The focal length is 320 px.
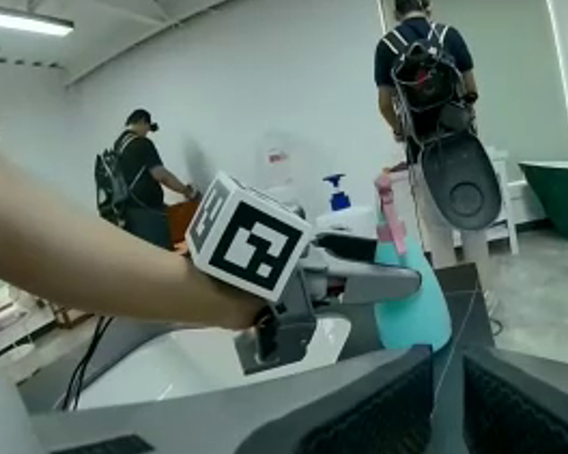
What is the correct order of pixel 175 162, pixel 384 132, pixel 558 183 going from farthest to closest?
pixel 175 162, pixel 384 132, pixel 558 183

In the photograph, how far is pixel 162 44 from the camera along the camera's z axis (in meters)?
3.422

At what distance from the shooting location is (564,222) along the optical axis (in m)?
1.796

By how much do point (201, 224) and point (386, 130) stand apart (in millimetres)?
2656

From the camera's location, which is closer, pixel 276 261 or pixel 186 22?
pixel 276 261

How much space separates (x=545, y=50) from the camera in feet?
6.274

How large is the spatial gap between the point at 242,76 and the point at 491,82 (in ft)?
7.637

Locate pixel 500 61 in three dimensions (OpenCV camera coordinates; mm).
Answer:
(1728, -1450, 2123)

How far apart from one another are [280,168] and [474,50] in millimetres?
1998

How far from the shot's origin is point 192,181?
11.694 feet

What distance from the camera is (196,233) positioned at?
0.948ft

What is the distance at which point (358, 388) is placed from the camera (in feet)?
0.272

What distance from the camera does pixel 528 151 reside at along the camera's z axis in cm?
221.7

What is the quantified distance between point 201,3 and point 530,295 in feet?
12.372

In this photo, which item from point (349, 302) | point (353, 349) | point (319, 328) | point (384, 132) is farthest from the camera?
point (384, 132)

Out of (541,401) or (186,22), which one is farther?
(186,22)

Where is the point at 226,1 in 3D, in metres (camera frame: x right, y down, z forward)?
(-0.736, -2.137, 3.002)

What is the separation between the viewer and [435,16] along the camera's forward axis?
2269 mm

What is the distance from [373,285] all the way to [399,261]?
0.047 metres

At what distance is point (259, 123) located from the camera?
3123 mm

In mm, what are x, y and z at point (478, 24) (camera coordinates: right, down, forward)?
(1516, -1778, 2121)

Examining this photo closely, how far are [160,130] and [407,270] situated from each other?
12.349 feet

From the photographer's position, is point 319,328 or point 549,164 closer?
point 319,328
